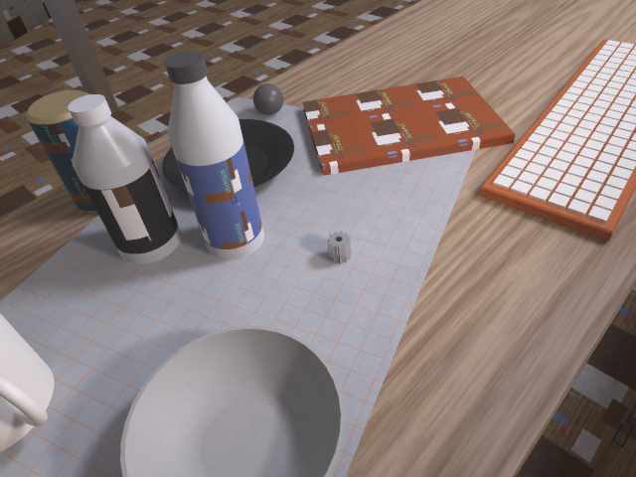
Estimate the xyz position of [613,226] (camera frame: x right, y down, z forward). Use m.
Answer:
(0.278, -0.012, 0.445)

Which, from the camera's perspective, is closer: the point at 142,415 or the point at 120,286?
the point at 142,415

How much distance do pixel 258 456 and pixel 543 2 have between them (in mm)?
946

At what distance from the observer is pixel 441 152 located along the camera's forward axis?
567 mm

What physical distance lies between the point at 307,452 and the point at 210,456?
0.069 metres

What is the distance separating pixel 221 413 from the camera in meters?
0.353

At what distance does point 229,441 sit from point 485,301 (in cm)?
24.0

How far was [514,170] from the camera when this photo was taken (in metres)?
0.513

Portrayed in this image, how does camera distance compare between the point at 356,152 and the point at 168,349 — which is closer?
the point at 168,349

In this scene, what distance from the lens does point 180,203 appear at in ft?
1.791

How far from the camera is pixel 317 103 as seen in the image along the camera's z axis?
66.0 centimetres

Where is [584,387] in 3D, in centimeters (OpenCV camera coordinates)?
(61.3, 34.1, 108.9)

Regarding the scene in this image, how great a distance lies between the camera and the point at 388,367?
0.374m

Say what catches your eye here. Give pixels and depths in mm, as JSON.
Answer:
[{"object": "book", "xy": [401, 124], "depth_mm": 604}]

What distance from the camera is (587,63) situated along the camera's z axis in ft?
2.228

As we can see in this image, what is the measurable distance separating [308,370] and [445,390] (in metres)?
0.105

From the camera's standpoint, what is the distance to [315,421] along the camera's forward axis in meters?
0.332

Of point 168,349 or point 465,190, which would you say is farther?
point 465,190
